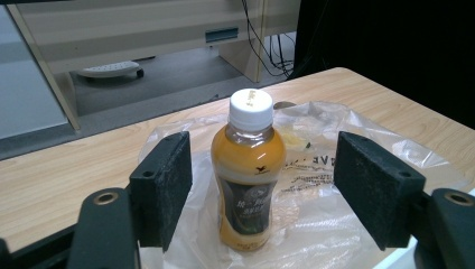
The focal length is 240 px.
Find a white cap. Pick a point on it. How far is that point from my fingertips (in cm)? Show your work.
Where the fingertips would meet: at (258, 150), depth ≈ 11.4 cm
White cap: at (251, 112), depth ≈ 15.6 cm
Forward = object depth - fingertip depth = 15.6 - 11.4 = 4.2 cm
Right of the fingertips ≈ -0.1 cm
Down from the fingertips ≈ -2.2 cm
Distance = sqrt(forward^2 + right^2 + down^2) = sqrt(4.2^2 + (-0.1)^2 + (-2.2)^2) = 4.7 cm
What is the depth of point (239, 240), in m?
0.23
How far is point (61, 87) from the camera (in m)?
1.20
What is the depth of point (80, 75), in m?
1.75
